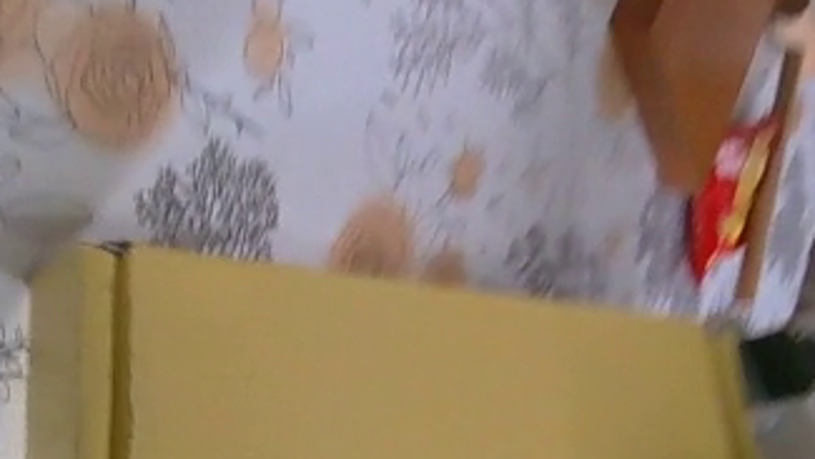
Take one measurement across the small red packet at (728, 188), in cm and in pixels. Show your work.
Real span ≈ 8.4 cm
Edge pixels: (697, 279), (750, 125)
Span in the image = √((750 − 697)² + (279 − 125)²) = 163 px
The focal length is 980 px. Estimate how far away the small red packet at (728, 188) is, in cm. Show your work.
Distance = focal length × real span / span in the image = 980 × 8.4 / 163 = 50.5 cm
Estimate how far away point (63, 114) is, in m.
0.184
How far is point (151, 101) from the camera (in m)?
0.201
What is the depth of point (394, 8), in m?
0.262
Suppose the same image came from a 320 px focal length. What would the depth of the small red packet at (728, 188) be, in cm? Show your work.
Distance = focal length × real span / span in the image = 320 × 8.4 / 163 = 16.5 cm
